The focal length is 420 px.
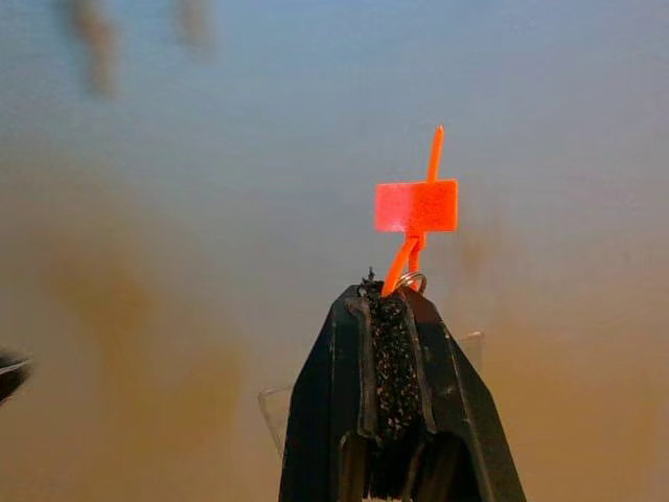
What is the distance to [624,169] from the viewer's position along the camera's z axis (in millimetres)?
198

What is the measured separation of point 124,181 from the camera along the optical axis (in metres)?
0.231

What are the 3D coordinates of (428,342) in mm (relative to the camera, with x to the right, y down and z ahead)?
(18, 19, 81)

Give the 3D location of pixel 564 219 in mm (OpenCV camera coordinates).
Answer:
(116, -14, 213)

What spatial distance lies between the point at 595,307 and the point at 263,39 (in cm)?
22.2

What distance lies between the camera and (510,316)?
24.1 cm

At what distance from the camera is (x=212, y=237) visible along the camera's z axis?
24.3 centimetres

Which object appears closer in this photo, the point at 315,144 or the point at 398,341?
the point at 398,341

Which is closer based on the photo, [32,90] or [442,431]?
[442,431]

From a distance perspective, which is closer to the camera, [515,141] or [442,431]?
[442,431]

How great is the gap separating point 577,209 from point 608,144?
3.3 cm

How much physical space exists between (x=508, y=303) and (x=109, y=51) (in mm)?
242

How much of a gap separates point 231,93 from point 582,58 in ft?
0.513

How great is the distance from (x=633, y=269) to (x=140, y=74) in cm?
26.8

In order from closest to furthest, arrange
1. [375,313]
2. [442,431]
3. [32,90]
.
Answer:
[442,431] → [375,313] → [32,90]

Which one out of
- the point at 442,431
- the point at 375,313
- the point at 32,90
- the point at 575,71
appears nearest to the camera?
the point at 442,431

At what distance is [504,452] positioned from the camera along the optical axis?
68mm

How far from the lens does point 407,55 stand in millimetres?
186

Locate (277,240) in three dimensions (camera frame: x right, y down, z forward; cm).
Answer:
(-3.2, -0.3, 23.8)

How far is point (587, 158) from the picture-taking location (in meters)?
0.198

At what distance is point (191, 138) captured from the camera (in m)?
0.216

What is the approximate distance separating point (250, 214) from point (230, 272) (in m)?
0.041

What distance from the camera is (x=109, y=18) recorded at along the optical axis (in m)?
0.191
